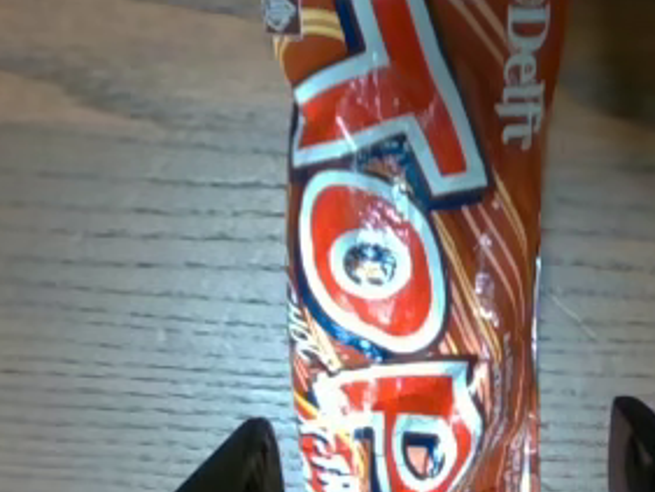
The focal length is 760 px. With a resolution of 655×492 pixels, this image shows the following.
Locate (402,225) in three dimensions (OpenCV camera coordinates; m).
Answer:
(0.011, -0.003, 0.108)

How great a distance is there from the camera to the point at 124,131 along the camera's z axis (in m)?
0.136

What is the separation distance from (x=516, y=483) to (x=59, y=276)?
92mm

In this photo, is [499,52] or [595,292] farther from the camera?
[595,292]

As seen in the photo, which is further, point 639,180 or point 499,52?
point 639,180

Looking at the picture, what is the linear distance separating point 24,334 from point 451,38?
10.5 cm

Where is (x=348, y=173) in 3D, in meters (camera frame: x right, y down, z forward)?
(0.003, -0.010, 0.108)

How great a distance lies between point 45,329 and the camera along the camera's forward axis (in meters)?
0.155

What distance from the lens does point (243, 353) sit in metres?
0.149

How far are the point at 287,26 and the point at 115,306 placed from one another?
7.0cm

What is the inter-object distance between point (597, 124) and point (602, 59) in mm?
11

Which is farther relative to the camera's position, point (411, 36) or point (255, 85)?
point (255, 85)

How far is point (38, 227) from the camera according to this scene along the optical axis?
14.7cm

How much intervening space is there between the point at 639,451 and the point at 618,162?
0.059 metres

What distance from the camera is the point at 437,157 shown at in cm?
10.4

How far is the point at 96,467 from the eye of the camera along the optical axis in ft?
0.546

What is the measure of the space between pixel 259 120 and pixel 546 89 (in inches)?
1.98

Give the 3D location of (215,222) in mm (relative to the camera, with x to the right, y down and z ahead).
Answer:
(-19, -4, 140)

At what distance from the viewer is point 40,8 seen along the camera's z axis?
0.130 metres

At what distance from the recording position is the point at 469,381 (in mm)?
115

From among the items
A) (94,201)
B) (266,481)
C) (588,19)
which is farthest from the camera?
(94,201)

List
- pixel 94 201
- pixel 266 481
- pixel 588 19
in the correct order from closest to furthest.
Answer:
pixel 266 481
pixel 588 19
pixel 94 201

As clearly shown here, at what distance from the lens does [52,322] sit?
0.507ft
